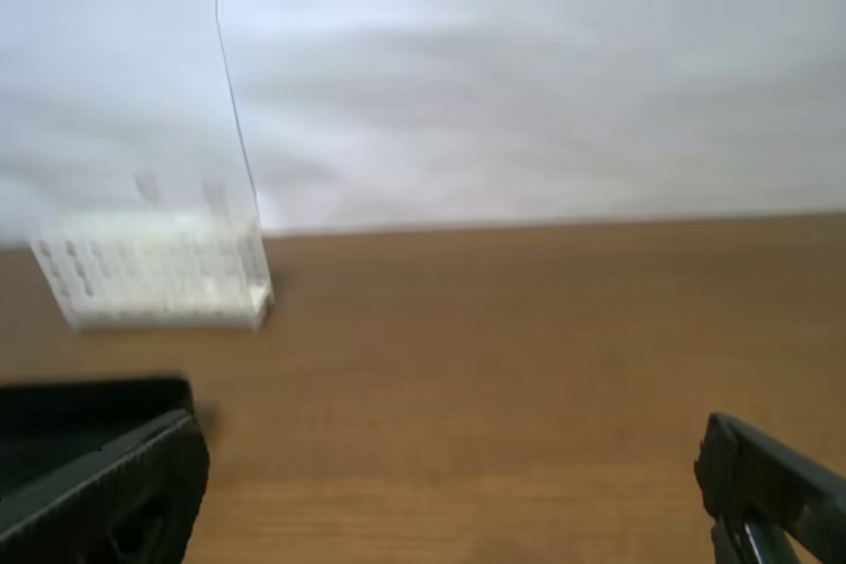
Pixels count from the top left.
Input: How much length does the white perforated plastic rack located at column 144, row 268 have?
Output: My estimate is 18.6 cm.
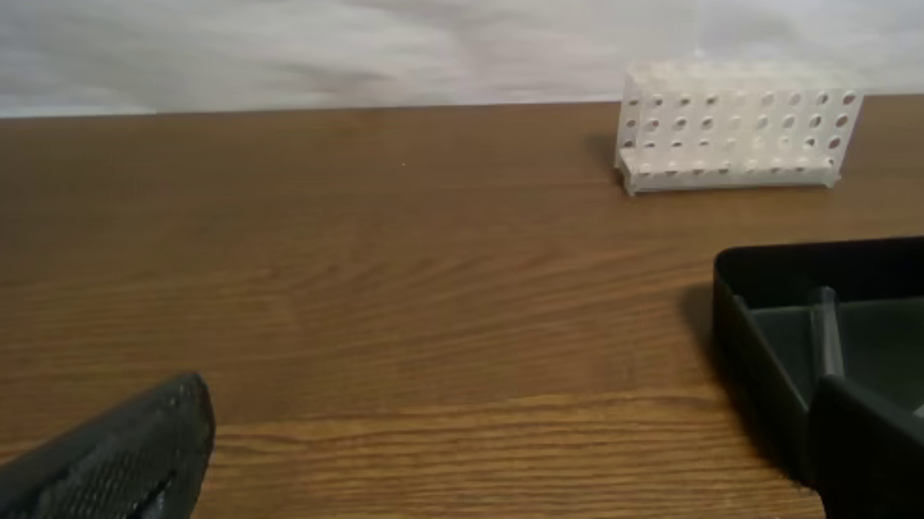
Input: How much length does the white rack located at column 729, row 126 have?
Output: My estimate is 18.0 cm.
